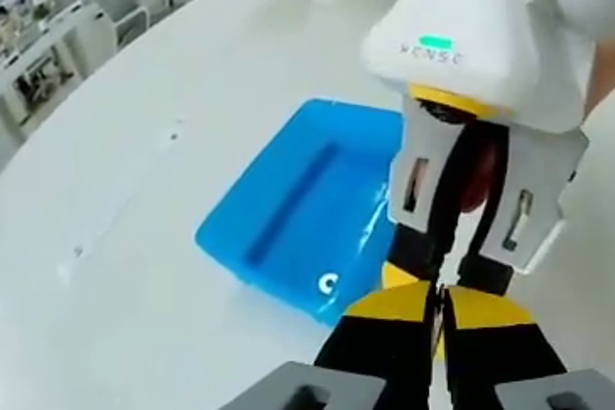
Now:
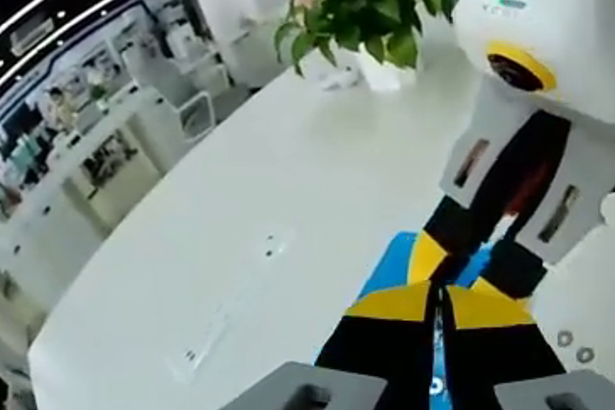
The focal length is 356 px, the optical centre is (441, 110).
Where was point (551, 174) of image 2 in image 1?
moved
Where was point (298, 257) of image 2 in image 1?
[201, 142]
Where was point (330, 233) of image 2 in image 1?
[239, 119]
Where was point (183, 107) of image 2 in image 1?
[121, 21]
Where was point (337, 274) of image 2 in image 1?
[238, 159]
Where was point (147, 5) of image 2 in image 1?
out of view
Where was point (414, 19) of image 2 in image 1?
out of view
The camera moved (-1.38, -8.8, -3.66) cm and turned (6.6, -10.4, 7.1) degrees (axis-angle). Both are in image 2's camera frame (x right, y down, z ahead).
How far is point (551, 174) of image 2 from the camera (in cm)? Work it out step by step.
In image 1: it moved, so can't triangulate
Estimated depth ≈ 15.2 cm
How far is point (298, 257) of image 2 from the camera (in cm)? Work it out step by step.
In image 1: (201, 142)
Lens distortion: too large to triangulate
Estimated depth ≈ 42.8 cm
